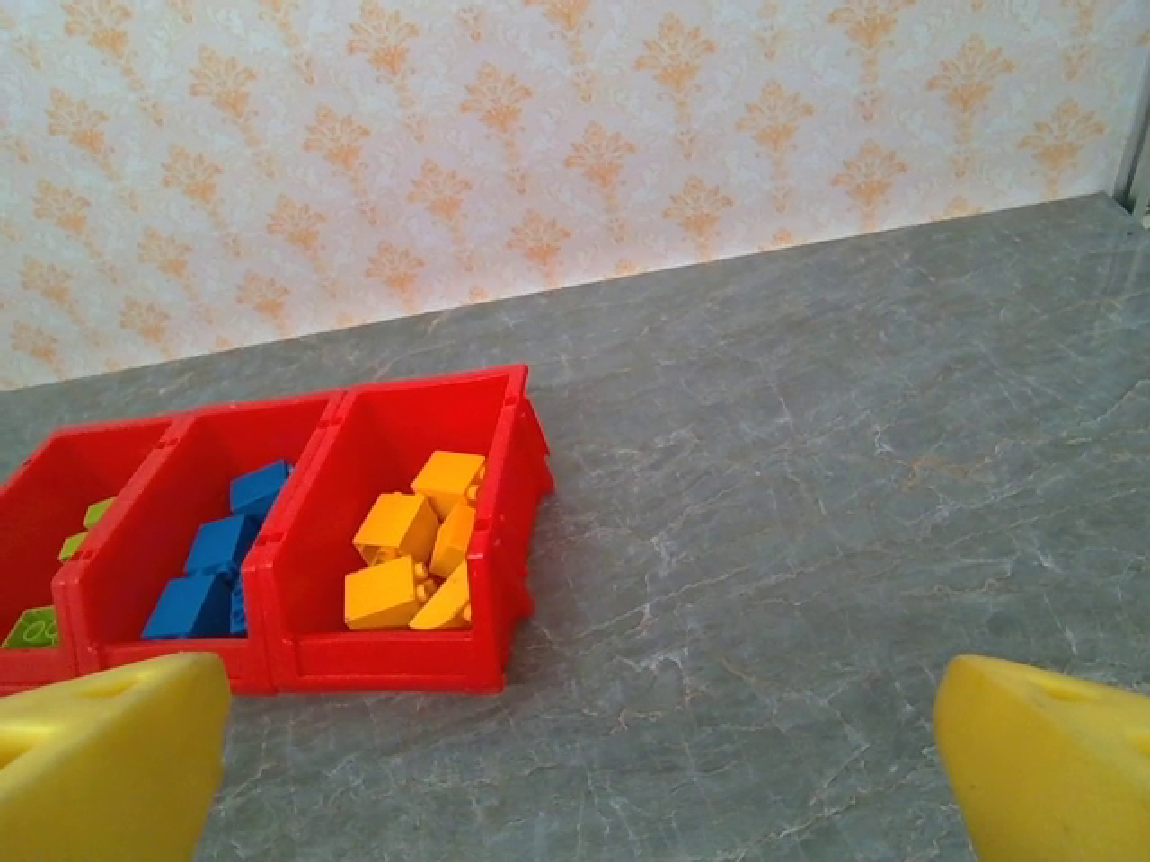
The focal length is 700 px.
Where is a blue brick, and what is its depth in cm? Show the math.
Position in the image: (193, 609)
Opposite edges: (155, 607), (229, 607)
Size in pixels = 229 − 155 = 74 px
True size ≈ 4.0 cm
Distance from the camera = focal length × true size ÷ size in pixels = 700 × 4.0 ÷ 74 = 37.8 cm
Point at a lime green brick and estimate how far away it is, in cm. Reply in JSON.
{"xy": [33, 629], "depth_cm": 43.3}
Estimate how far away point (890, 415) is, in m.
0.42
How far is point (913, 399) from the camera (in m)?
0.43
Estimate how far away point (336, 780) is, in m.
0.34
